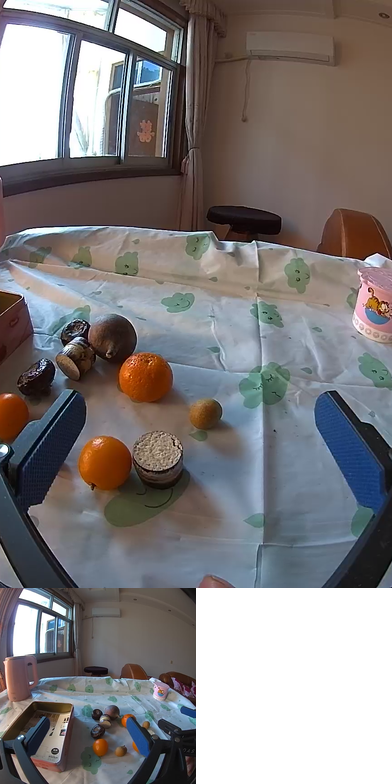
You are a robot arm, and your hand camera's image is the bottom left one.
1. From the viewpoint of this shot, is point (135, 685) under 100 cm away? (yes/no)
Yes
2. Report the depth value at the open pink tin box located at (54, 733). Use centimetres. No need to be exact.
20
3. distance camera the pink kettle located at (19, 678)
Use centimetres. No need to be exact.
31
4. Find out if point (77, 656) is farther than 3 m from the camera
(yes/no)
No
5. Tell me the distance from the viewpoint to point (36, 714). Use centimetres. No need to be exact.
25
